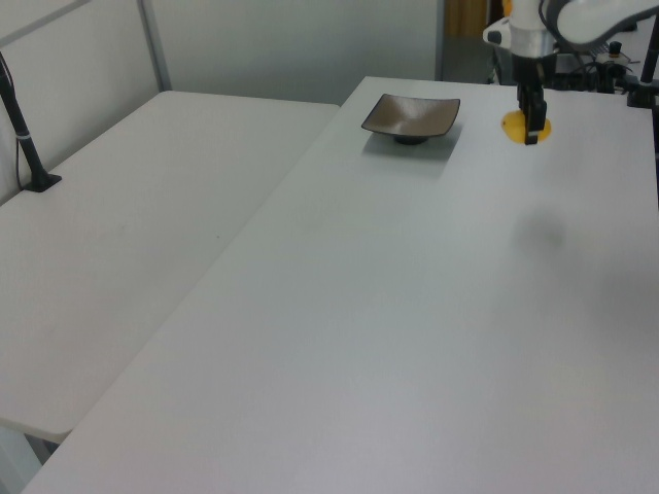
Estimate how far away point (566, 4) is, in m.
0.885
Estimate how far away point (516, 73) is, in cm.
108.6
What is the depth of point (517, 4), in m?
1.002
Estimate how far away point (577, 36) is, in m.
0.900
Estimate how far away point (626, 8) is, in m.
0.860
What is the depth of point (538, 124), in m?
1.117
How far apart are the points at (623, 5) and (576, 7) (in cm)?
6.1
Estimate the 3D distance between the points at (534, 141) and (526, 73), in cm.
13.7
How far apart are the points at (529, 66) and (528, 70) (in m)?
0.008
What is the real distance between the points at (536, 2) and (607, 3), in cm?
13.8
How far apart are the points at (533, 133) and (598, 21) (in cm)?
28.8
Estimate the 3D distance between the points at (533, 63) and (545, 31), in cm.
6.0
